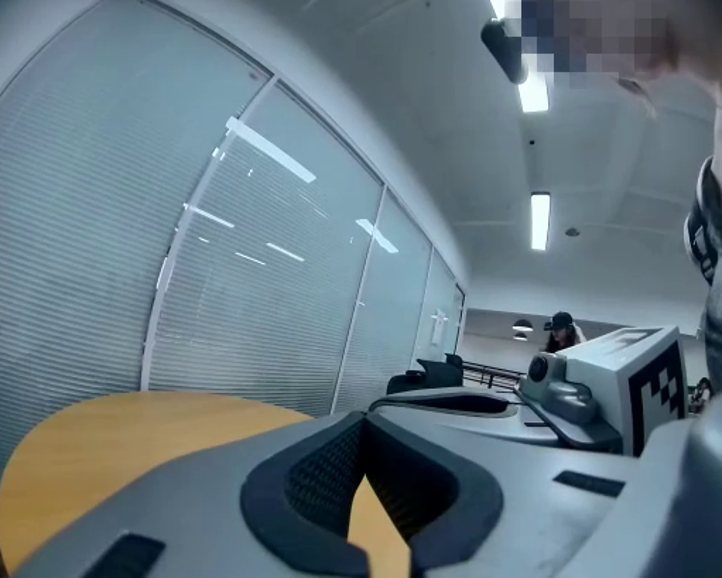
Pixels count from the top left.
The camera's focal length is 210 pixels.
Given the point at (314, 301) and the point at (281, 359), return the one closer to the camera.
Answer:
The point at (281, 359).
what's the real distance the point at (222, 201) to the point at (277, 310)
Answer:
~57.7 cm.
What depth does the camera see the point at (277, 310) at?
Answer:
~105.6 cm.
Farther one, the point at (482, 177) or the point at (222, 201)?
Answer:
The point at (482, 177).
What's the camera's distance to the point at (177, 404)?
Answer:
~55.9 cm.
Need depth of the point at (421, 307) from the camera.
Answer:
~231.6 cm.
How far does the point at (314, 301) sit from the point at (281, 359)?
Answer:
~37.5 cm.
